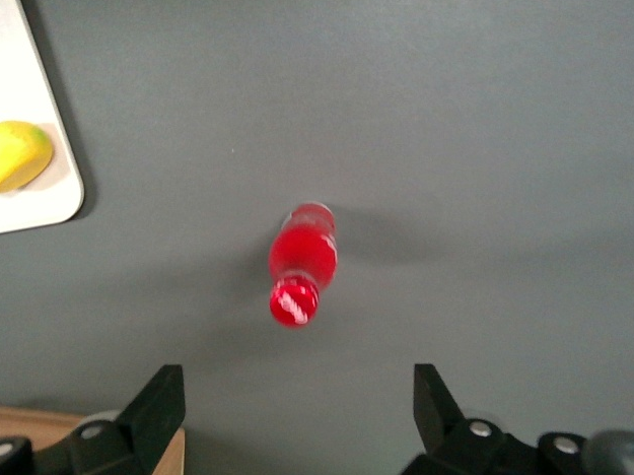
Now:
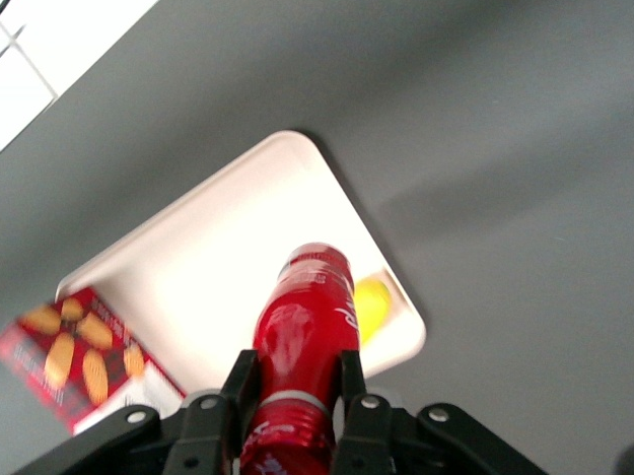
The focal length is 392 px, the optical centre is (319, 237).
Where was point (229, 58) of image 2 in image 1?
out of view
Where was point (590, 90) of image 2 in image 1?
[276, 11]
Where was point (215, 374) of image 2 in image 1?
out of view
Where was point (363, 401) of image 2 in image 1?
on the gripper
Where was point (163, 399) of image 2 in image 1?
out of view
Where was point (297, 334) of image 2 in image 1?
moved
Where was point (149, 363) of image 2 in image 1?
out of view
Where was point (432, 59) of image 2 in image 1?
out of view
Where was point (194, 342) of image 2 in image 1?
out of view
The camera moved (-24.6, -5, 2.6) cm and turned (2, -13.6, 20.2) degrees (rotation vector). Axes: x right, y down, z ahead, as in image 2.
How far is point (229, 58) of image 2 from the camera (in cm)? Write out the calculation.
Same point in image 1: out of view, so can't triangulate
Estimated depth ≈ 35.3 cm
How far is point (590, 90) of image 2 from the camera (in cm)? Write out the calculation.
Same point in image 1: (276, 11)
Lens distortion: small
With the camera's turn undone = (276, 11) rotated by (-2, 13.6, -20.2) degrees = (297, 45)
Shift in x = 297 − 590 = -293 px
Pixels from centre = 297 − 319 = -22 px
Depth = (focal length × move right − pixels from centre × move ahead) ÷ shift = (392 × (-24.6) − (-22) × 2.6) ÷ (-293) = (-9643.2 − (-57.2)) ÷ (-293) = -9586 ÷ (-293) = 32.7 cm
